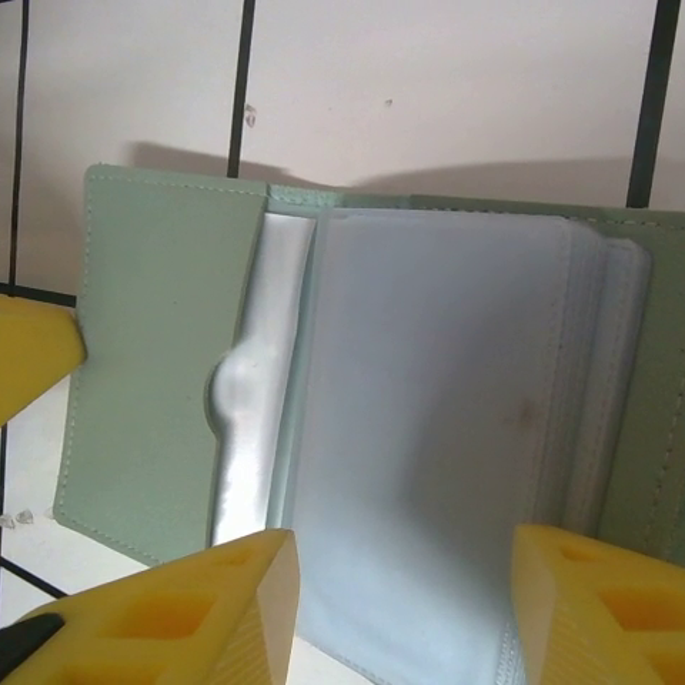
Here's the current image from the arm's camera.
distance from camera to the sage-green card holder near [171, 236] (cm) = 14.2
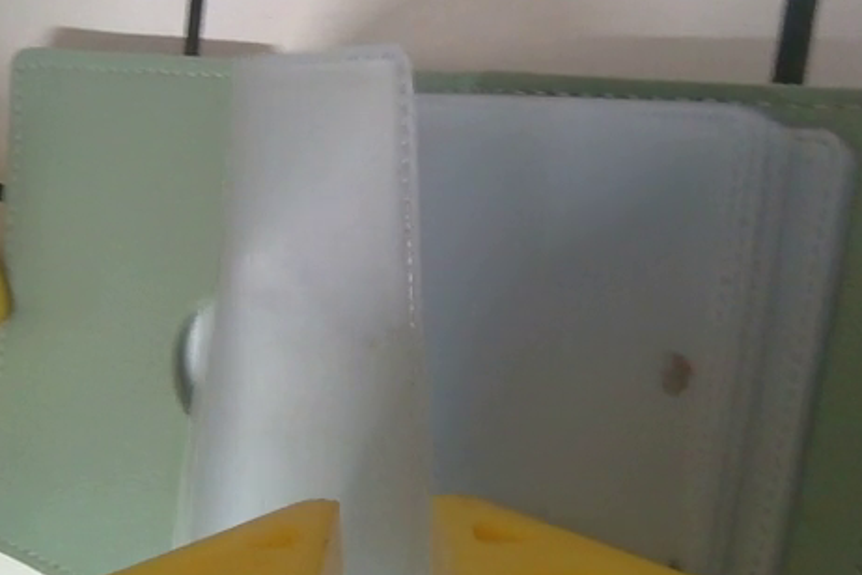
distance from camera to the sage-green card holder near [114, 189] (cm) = 14.2
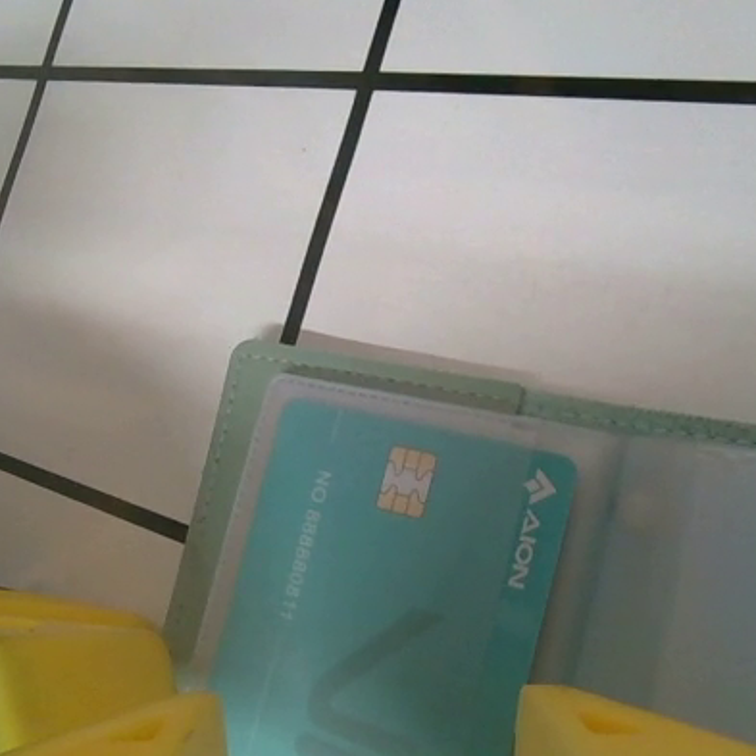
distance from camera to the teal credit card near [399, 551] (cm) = 12.7
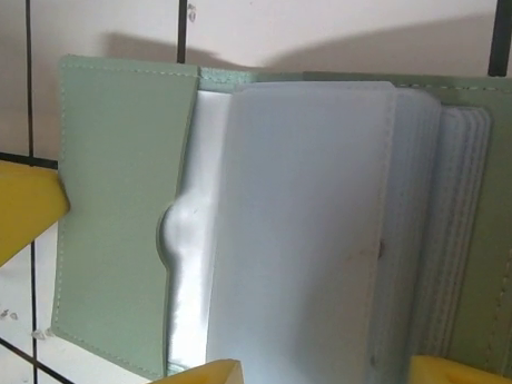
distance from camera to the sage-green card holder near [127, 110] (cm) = 14.1
